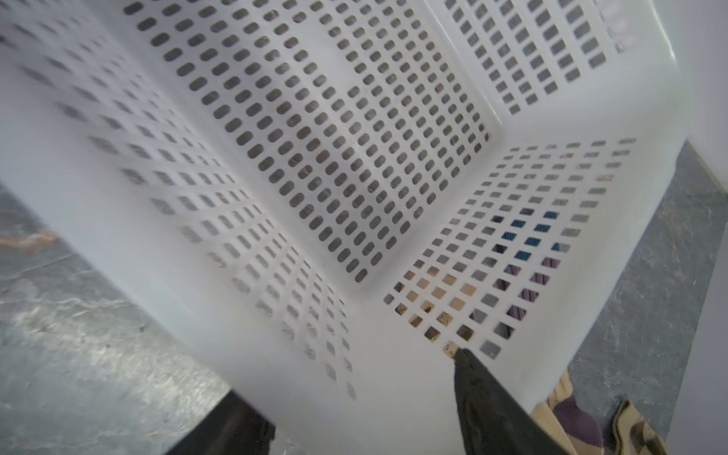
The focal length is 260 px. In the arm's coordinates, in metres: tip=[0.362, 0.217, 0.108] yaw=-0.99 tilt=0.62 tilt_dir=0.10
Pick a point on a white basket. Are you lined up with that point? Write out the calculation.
White basket: at (388, 192)
Where the gripper would land if it went straight down: (326, 307)
Gap right in the picture ≈ 0.044 m
Gap up in the picture ≈ 0.079 m
Picture right, in the arm's axes = (cos(yaw), sin(yaw)) = (cos(-0.99), sin(-0.99)) = (0.549, -0.836)
Picture up, in the arm's axes = (-sin(yaw), cos(yaw)) = (0.836, 0.549)
Move = gap right × picture right + gap up × picture up = 0.044 × (0.549, -0.836) + 0.079 × (0.836, 0.549) = (0.090, 0.007) m
Target = tip + move = (0.362, 0.217) + (0.090, 0.007) = (0.452, 0.224) m
Distance to move = √(0.090² + 0.007²) = 0.090 m
Lined up (within 0.02 m)? 0.090 ≥ 0.02, so no
